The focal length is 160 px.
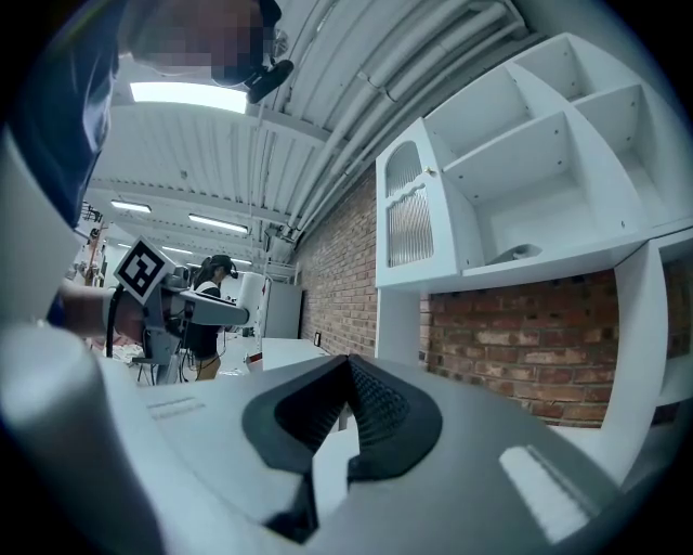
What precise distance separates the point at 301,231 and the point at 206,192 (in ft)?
6.29

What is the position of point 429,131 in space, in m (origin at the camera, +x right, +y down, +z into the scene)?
(0.295, -0.522, 0.445)

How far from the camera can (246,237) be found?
381.9 centimetres

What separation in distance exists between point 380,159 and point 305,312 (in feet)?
6.98

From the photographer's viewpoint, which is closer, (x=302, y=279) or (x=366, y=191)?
(x=366, y=191)

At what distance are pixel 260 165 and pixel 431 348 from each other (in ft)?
8.47

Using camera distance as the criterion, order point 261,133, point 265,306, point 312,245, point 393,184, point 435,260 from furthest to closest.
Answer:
point 312,245 > point 265,306 > point 261,133 > point 393,184 > point 435,260

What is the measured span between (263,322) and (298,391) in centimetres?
237.6

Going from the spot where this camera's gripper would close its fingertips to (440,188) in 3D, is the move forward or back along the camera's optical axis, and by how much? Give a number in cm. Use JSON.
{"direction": "forward", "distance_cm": 27.5}

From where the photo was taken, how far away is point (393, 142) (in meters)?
0.60

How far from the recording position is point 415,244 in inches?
17.97

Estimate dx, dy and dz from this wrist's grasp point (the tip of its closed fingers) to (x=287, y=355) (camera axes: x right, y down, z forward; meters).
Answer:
(-0.526, 0.650, 1.175)

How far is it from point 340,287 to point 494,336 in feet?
3.97

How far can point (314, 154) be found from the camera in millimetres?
1644

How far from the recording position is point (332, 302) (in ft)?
5.21

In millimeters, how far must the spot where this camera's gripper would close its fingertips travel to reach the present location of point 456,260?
349

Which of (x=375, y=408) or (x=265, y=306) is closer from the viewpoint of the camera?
(x=375, y=408)

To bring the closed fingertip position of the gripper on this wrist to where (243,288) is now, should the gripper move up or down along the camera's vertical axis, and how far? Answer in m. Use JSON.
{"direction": "up", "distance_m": 0.031}

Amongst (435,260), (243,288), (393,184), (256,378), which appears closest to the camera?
(256,378)

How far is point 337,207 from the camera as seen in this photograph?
1.93 m

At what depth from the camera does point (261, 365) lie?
1.37 metres

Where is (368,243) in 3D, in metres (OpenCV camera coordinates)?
(0.151, -0.235, 1.216)

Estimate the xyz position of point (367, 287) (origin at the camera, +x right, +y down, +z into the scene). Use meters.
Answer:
(0.134, 0.096, 1.142)

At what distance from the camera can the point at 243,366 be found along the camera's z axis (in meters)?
2.29

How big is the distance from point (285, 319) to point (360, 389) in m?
2.38

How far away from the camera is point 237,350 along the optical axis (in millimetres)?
2980

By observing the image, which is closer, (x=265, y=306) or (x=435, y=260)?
(x=435, y=260)
